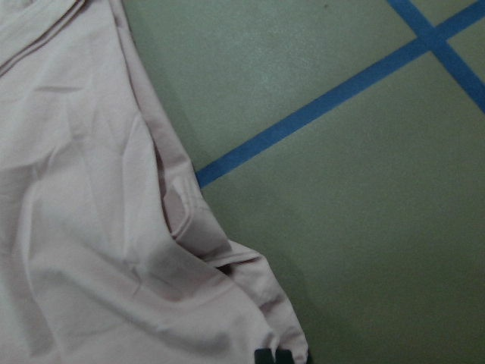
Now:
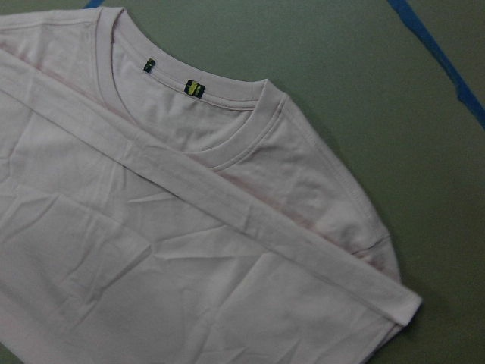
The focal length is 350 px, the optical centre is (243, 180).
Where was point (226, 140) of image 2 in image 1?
out of view
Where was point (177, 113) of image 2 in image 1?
out of view
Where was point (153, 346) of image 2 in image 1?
out of view
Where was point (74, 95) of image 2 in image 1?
out of view
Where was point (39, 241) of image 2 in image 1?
out of view
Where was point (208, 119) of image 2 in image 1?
out of view
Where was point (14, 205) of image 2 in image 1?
out of view
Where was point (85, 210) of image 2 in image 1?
out of view
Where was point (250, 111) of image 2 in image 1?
out of view
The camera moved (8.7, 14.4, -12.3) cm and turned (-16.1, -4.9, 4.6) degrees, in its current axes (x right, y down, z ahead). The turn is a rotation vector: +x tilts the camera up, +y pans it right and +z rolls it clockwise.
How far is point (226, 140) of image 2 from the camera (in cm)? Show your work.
Same point in image 1: out of view, so can't triangulate
Estimated depth ≈ 30.1 cm
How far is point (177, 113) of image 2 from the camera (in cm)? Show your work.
Same point in image 1: out of view, so can't triangulate
Estimated depth ≈ 31.2 cm
